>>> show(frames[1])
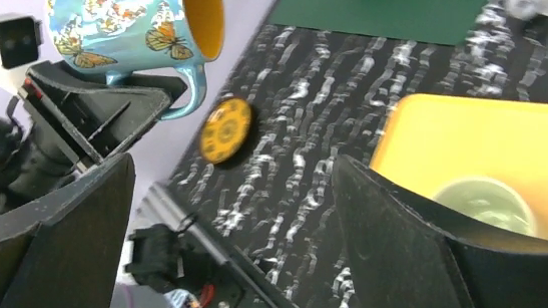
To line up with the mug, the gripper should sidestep left.
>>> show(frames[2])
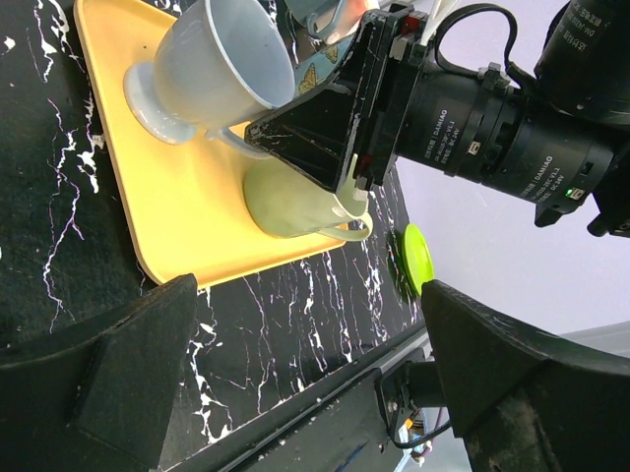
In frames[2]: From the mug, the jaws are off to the right as seen in the photo.
